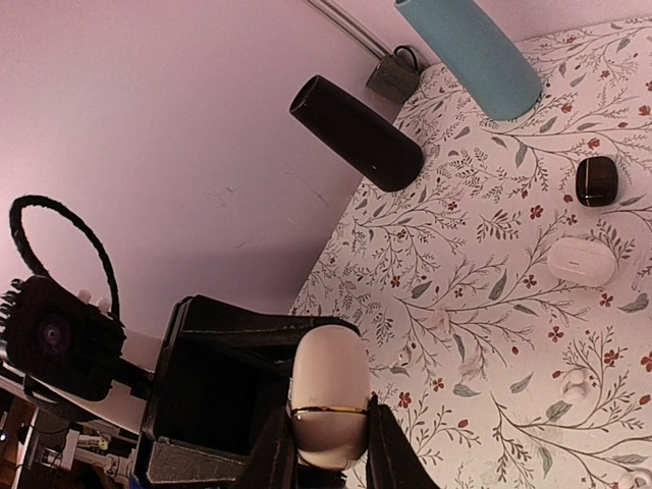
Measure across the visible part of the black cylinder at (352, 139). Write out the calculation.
Actual size ≈ 8.4 cm
Edges: (340, 155), (375, 112)
Size in pixels = √((375 − 340)² + (155 − 112)²) = 55 px
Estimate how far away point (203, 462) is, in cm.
10.4
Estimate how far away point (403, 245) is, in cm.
48.4
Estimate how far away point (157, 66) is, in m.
0.54
